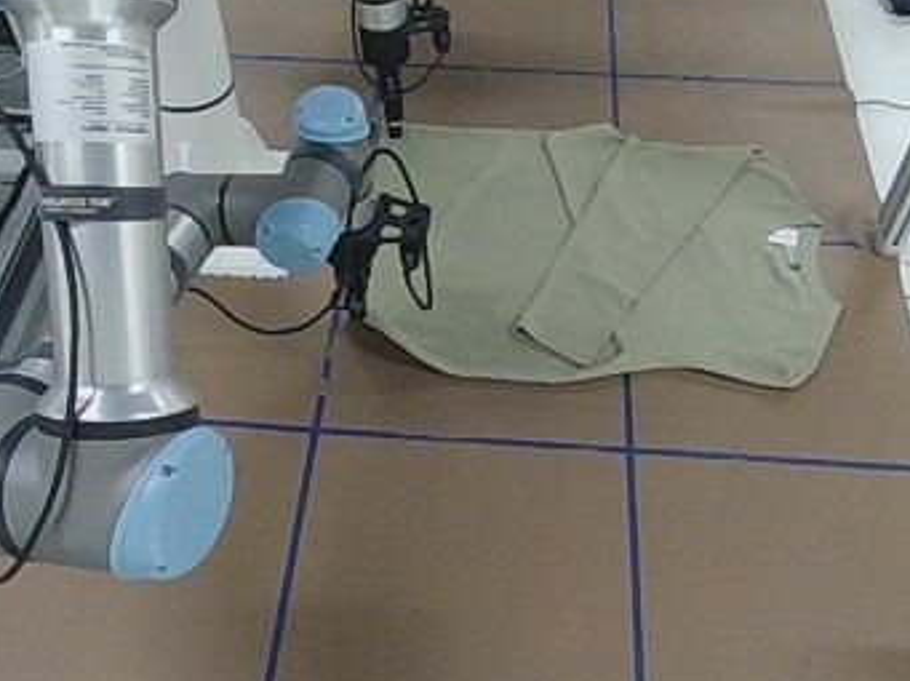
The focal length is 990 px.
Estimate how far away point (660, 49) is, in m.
1.757
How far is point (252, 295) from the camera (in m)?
1.394
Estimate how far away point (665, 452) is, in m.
1.234
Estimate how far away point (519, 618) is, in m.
1.103
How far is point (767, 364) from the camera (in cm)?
129.0
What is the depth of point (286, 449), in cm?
123.6
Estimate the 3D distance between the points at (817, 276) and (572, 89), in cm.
55.8
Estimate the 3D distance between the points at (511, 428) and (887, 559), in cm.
47.2
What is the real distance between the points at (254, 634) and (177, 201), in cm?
46.7
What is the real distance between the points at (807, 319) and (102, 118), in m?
1.014
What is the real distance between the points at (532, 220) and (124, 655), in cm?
85.2
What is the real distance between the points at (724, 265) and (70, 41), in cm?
102.0
